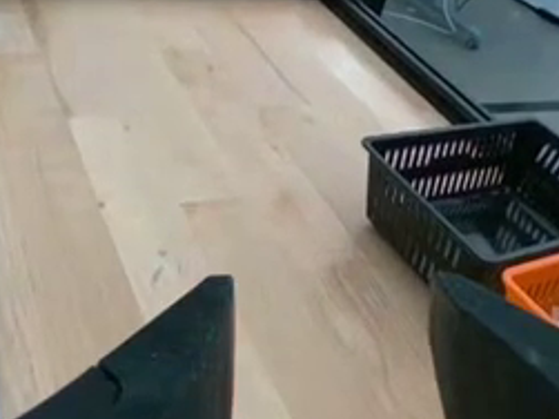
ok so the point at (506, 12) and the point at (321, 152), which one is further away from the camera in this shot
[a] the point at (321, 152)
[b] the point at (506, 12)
b
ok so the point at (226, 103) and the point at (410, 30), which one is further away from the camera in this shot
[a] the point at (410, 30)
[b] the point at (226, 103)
a
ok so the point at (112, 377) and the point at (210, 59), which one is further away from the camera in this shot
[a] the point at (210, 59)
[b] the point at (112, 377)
a
